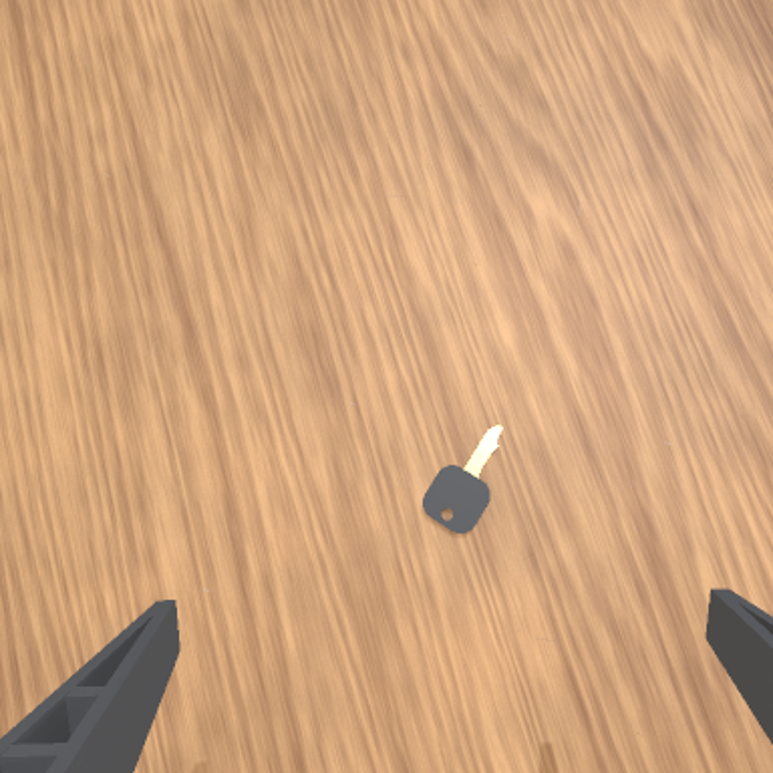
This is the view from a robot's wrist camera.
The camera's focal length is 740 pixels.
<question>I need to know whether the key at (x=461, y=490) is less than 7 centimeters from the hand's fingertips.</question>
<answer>No.</answer>
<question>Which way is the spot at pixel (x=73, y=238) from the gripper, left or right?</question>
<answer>I'd say left.</answer>
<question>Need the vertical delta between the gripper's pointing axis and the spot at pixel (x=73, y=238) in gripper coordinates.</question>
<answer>About 5.7 centimeters up.</answer>
